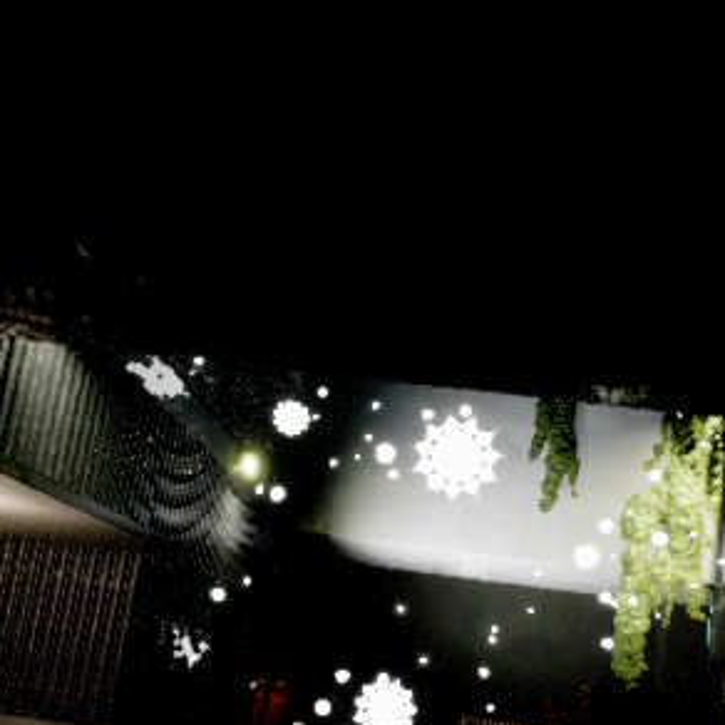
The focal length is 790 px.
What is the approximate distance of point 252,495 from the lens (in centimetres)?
1285

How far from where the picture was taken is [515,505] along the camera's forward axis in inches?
610

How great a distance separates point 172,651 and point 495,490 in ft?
25.5

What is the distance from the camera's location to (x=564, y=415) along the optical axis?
52.5 feet

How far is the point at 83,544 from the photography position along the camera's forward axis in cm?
848

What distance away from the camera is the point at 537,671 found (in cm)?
1783

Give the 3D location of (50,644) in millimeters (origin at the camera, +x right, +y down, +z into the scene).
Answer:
(-3363, 3075, 8245)

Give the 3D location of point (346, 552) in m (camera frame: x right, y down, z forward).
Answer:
(-0.36, 4.45, 17.72)

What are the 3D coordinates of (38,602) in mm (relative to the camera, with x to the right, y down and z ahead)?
(-3533, 2660, 8442)

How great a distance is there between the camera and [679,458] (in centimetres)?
1549

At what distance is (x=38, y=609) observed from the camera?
8409mm

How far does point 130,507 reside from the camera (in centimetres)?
819

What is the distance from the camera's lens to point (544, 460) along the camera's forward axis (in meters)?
15.8
